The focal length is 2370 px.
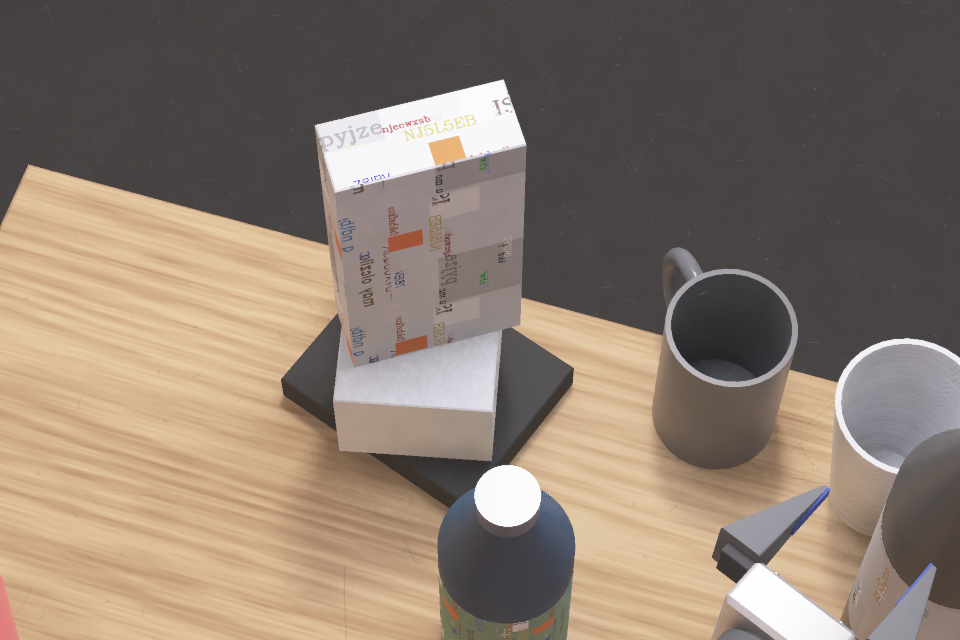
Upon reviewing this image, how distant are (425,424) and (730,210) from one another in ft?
4.137

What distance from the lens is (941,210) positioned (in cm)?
244.3

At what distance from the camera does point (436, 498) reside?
1.274m

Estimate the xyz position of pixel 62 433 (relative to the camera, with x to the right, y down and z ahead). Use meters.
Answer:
(-0.228, 0.062, 1.294)

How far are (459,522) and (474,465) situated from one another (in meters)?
0.160

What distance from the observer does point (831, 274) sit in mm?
2409

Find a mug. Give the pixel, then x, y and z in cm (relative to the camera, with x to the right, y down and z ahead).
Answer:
(724,346), at (13.4, 1.5, 129.5)

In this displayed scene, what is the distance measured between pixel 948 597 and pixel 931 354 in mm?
163

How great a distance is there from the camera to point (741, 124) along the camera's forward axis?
2490mm

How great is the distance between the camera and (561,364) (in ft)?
4.229

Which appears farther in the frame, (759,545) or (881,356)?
(881,356)

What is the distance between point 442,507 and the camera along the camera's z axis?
127.4 cm

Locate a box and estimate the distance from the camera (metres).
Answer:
(425, 221), 1.103 metres

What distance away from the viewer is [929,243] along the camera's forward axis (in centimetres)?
242.5

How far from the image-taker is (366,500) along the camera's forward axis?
4.187ft

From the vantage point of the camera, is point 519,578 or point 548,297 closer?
point 519,578

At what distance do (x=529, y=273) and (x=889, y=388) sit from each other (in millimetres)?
1190

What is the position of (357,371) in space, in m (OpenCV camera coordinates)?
(-0.063, 0.026, 1.216)

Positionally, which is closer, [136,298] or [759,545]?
[759,545]
